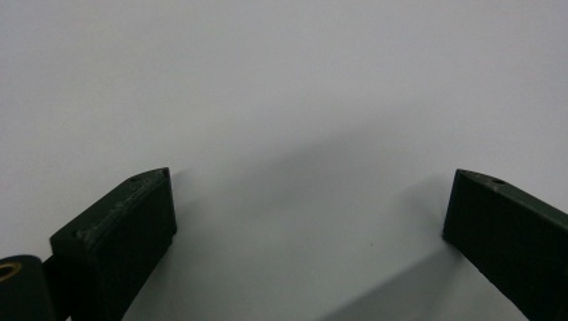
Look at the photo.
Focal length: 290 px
Find which of the spot at [227, 302] and the spot at [448, 134] lies farther from the camera.
Answer: spot at [448, 134]
How far into the scene is the spot at [342, 222], counting from the camera? Report lengths in centimetres. Just the number.
Answer: 10.5
Depth comparison between the spot at [52, 207] and the spot at [141, 46]: which is farther?
Answer: spot at [141, 46]
Estimate the camera's range to the spot at [260, 254]. Report lengths in centimetres. Just the number.
Answer: 10.1
Work out how far the spot at [393, 42] is from the camera's viewpoint. Report lengths in centimetres. Just the number.
Answer: 14.5
Say how far the spot at [260, 254] is from the spot at [448, 134]. Report lengths in centimetres. Just the number.
Answer: 9.0
